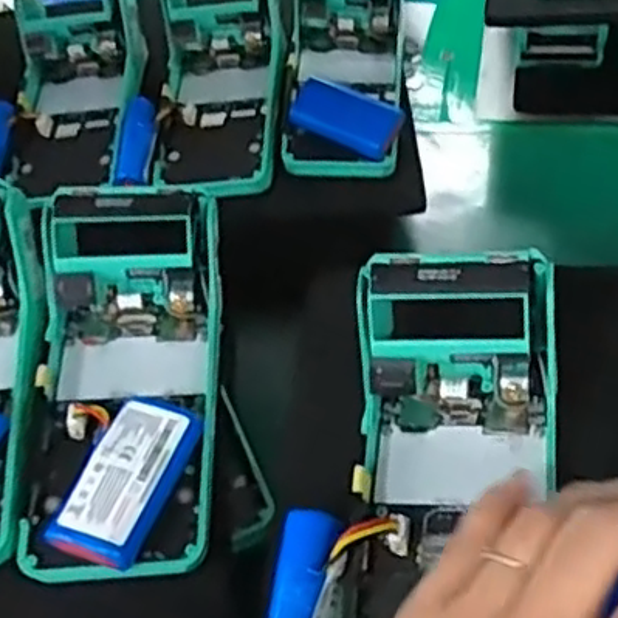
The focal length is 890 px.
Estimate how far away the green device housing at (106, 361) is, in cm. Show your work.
Edge pixels: (140, 187), (109, 578)
Real size: about 17.3 cm
Size in the image = sqrt((140 - 109)^2 + (578 - 187)^2) = 392 px
Distance from the camera = focal length * real size / size in the image = 890 * 17.3 / 392 = 39.3 cm
